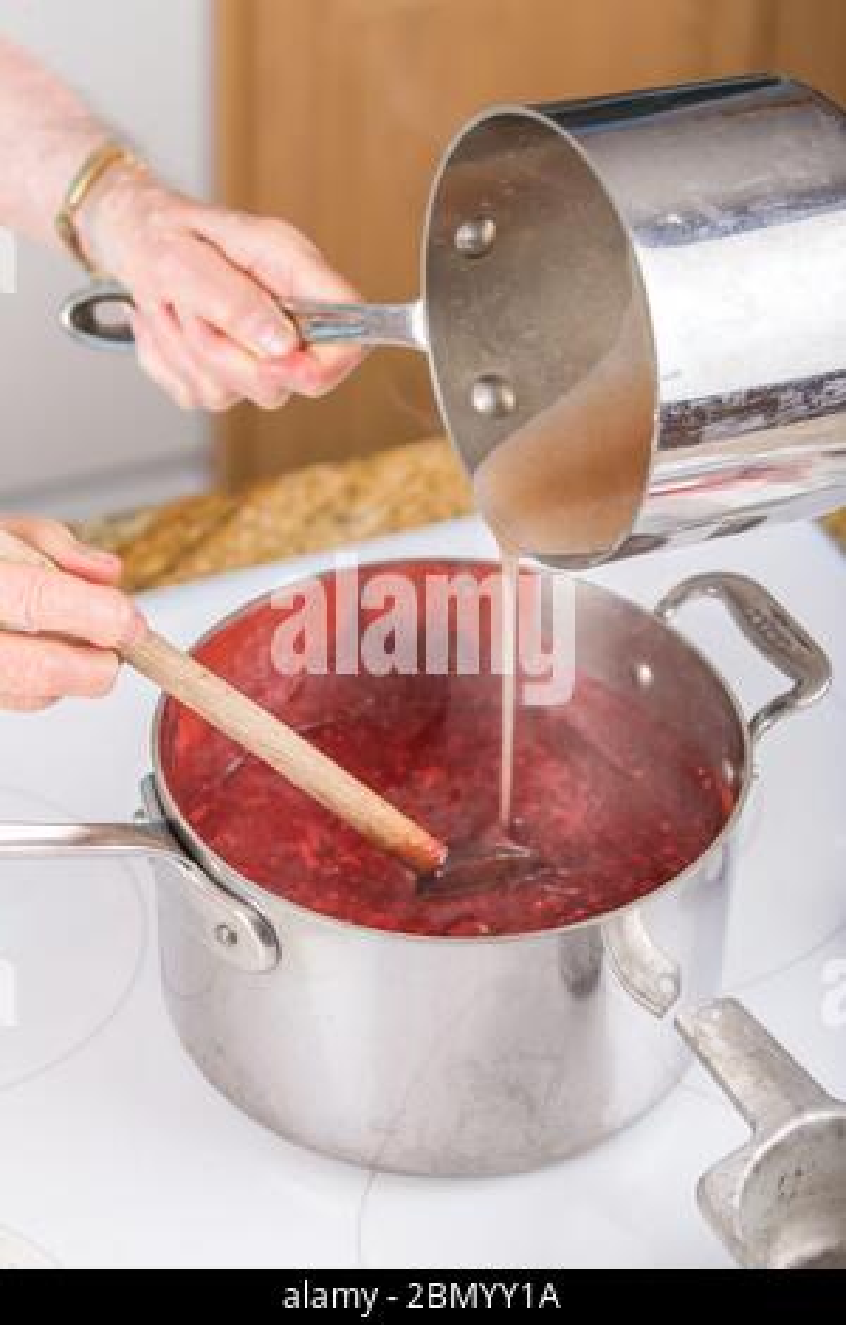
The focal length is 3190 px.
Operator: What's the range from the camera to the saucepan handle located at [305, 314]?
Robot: ~135.2 cm
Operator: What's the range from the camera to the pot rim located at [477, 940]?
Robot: ~113.1 cm
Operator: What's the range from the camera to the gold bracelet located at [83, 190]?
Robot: ~146.6 cm
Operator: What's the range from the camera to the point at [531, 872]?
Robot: ~128.4 cm
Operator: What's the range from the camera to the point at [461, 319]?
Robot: ~128.4 cm
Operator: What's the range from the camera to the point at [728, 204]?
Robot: ~115.0 cm
